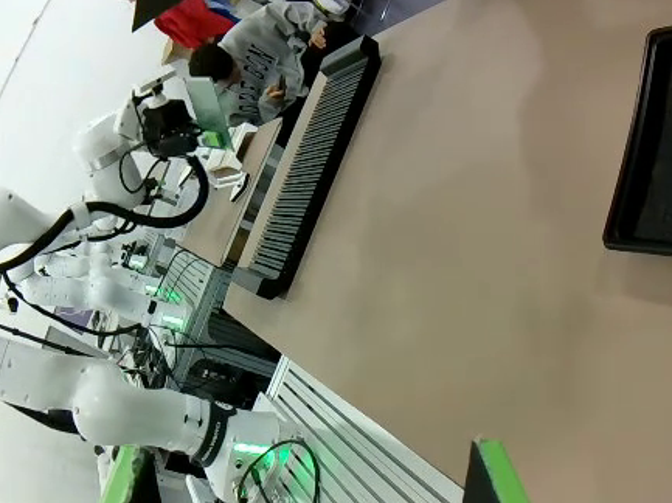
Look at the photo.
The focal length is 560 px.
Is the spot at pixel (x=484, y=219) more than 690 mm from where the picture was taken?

nope

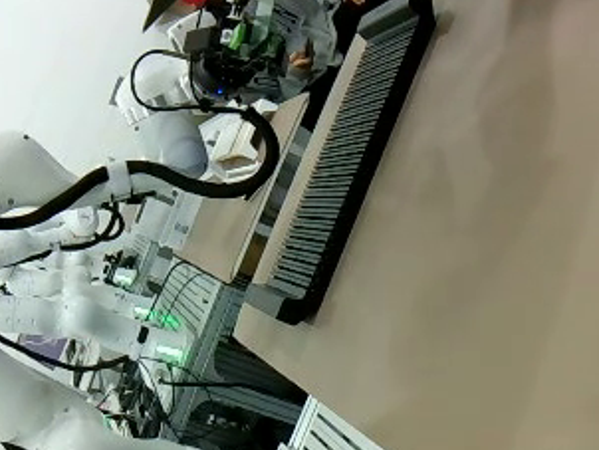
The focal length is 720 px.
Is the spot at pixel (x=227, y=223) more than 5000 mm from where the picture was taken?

nope

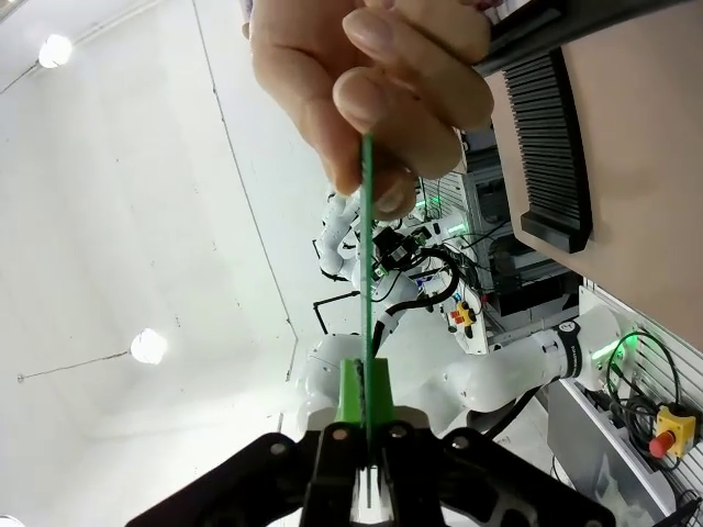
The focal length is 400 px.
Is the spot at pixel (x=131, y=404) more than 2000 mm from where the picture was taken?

yep

